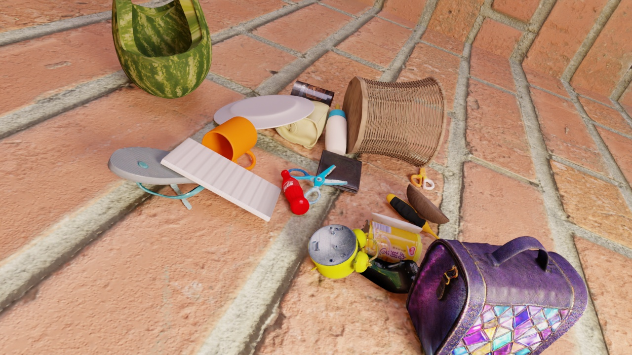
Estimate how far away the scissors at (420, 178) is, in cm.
114.5
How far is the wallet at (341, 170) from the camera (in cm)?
102.6
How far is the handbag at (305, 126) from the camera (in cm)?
112.6
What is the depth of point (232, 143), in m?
0.912
